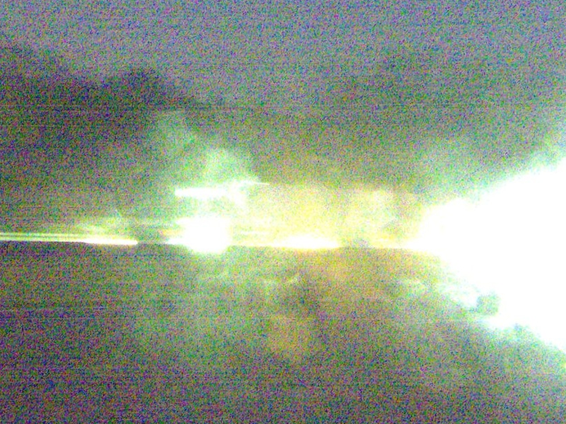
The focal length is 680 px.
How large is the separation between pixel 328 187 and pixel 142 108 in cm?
1983

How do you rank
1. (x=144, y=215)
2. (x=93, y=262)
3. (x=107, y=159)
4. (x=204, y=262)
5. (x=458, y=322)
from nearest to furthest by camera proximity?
(x=458, y=322) → (x=93, y=262) → (x=204, y=262) → (x=144, y=215) → (x=107, y=159)

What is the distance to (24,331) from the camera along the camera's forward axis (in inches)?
349

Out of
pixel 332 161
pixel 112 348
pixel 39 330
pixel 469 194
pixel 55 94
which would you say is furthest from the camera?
pixel 469 194

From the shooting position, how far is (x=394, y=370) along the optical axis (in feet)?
25.2

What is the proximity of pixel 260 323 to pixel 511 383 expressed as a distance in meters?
4.16

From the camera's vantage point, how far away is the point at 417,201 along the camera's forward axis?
151 feet

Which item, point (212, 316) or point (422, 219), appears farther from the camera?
point (422, 219)

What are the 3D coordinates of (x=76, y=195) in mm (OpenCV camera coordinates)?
(-13164, -1072, 42294)

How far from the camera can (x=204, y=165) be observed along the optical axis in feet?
162

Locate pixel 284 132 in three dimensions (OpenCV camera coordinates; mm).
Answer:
(48, -7000, 63678)

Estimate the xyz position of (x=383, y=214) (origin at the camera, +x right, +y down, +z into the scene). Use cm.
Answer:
(608, 14, 4397)

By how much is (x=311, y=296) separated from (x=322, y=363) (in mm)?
8014

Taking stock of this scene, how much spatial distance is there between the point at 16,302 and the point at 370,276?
10.3 meters

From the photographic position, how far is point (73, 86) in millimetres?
50090

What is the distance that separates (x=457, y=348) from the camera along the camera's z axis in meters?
9.42

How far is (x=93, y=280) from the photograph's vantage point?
14.3 meters

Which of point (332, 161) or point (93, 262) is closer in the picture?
point (93, 262)

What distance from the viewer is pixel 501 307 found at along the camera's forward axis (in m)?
14.6

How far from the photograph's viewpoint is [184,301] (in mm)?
13548

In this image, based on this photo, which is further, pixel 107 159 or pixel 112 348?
pixel 107 159

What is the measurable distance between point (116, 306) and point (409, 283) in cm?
1056

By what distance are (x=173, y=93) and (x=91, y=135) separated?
14.0 m
